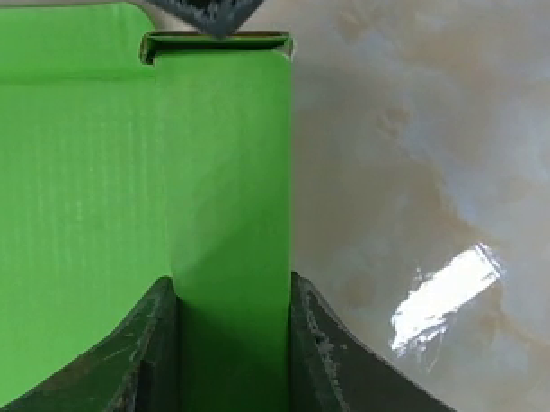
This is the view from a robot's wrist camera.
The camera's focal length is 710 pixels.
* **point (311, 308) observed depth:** 12 centimeters
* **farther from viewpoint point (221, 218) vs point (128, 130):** point (128, 130)
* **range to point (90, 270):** 21 centimeters
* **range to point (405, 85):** 19 centimeters
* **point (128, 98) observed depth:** 20 centimeters
